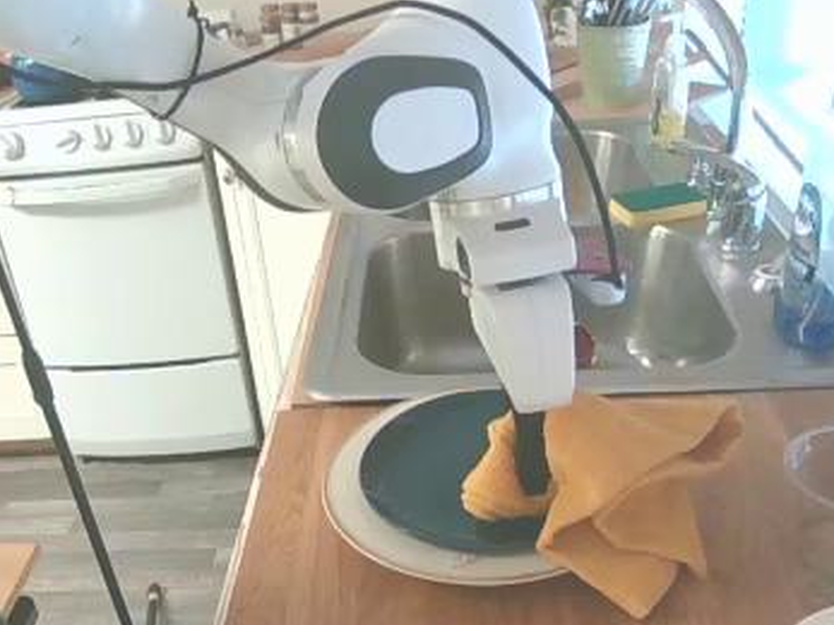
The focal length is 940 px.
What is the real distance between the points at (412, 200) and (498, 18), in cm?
11.9
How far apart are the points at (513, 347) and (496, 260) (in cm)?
5.2
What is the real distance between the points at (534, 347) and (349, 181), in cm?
14.5
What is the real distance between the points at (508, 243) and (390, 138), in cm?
9.7
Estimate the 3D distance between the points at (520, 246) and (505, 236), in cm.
1.6
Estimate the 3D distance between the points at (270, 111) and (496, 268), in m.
0.172
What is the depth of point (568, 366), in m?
0.560
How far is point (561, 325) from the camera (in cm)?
55.4
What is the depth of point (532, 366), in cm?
56.0
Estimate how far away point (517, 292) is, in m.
0.560
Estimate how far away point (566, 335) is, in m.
0.555
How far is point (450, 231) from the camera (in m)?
0.598
